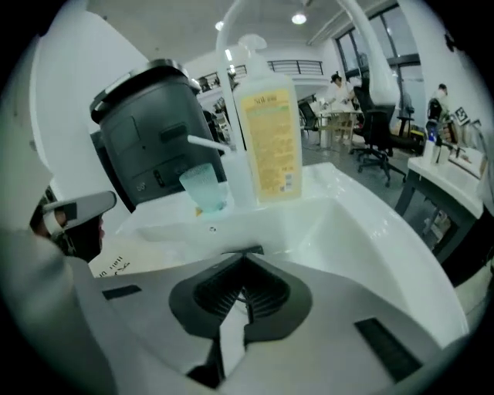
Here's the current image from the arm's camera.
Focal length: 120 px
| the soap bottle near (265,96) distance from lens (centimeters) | 13.5 |
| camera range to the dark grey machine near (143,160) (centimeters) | 40.3 |
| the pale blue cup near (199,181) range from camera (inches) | 9.0 |
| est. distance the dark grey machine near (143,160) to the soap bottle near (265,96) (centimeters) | 55.3 |
